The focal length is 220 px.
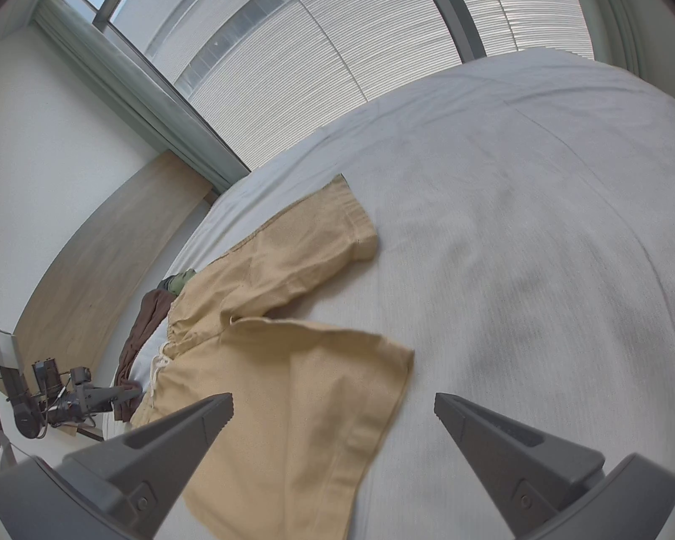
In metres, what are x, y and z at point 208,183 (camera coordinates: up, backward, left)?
(0.567, -1.233, 0.820)

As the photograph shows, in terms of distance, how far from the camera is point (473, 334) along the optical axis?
0.400ft

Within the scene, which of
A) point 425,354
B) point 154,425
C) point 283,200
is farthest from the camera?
point 283,200

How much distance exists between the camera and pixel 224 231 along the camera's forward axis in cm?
62.3

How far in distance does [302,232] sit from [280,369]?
0.20 m

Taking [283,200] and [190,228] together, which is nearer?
[283,200]

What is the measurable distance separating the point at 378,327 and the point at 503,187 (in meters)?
0.18

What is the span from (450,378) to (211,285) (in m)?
0.42

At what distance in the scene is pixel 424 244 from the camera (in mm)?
190

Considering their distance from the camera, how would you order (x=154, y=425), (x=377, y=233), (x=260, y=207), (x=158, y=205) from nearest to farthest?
(x=154, y=425) < (x=377, y=233) < (x=260, y=207) < (x=158, y=205)

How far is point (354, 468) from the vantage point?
0.11 metres

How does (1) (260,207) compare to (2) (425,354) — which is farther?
(1) (260,207)

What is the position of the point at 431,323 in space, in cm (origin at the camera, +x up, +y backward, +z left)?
(-3.7, -14.4, -6.7)

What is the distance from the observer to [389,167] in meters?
0.32

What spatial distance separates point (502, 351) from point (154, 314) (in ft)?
2.34

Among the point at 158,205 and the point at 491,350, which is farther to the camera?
the point at 158,205

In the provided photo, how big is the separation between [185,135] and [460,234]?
144.1 cm

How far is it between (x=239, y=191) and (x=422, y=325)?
102.8 cm

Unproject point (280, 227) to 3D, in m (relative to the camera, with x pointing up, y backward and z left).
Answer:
(0.078, -0.390, 0.104)

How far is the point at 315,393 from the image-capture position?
0.468 feet

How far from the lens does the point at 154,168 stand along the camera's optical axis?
95.8cm

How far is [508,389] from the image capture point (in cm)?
9.2

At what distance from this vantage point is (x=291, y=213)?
1.305 feet
